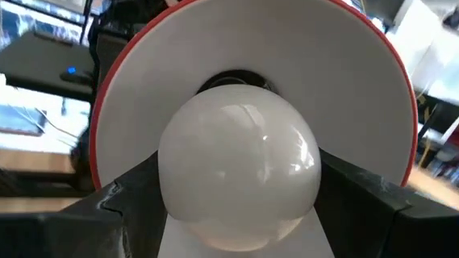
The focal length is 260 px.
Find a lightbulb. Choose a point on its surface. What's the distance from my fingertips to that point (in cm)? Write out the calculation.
Where the fingertips would meet: at (241, 158), depth ~ 10.9 cm
Lightbulb: at (239, 151), depth ~ 7.8 cm
Ahead = object depth - fingertip depth = 7.8 - 10.9 = -3.1 cm
Right of the fingertips ~ -0.4 cm
Down from the fingertips ~ -0.7 cm
Distance = sqrt(ahead**2 + right**2 + down**2) = sqrt((-3.1)**2 + (-0.4)**2 + (-0.7)**2) = 3.2 cm
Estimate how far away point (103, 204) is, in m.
0.061
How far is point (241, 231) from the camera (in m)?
0.079
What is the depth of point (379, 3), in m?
3.879
